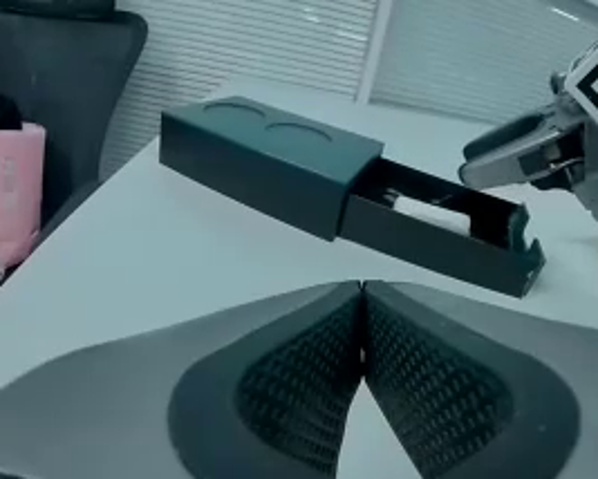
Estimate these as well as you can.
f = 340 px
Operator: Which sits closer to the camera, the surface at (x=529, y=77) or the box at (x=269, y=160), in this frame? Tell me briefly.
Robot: The box at (x=269, y=160) sits closer.
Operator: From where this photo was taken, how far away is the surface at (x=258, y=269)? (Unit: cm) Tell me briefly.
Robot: 30.7 centimeters, roughly.
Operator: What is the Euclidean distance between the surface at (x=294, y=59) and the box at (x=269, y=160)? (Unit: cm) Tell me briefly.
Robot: Somewhere around 67.7 centimeters.
